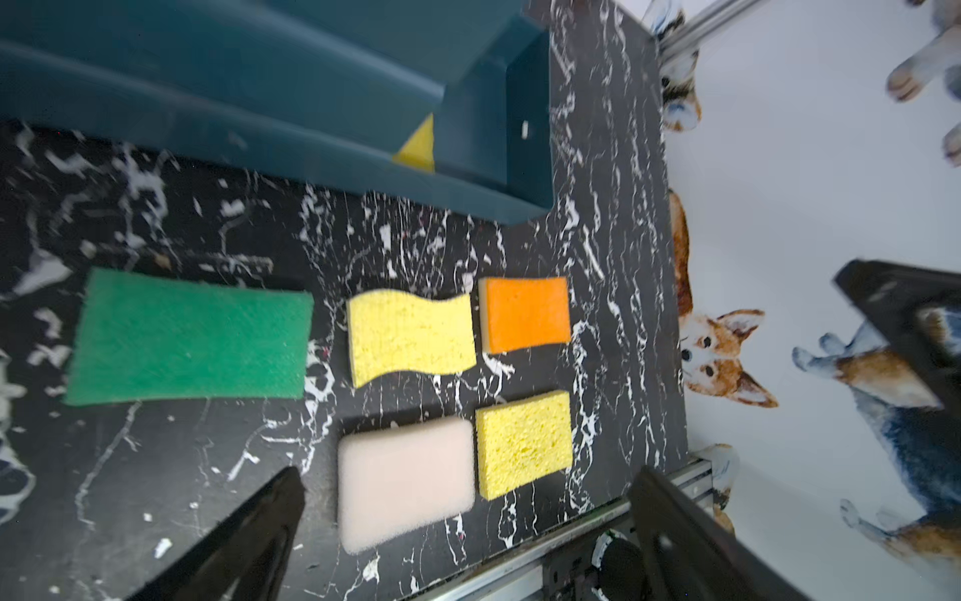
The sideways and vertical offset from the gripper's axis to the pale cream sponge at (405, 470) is 51 millimetres to the left and 149 millimetres down.
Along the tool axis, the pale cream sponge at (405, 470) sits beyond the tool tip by 116 millimetres.
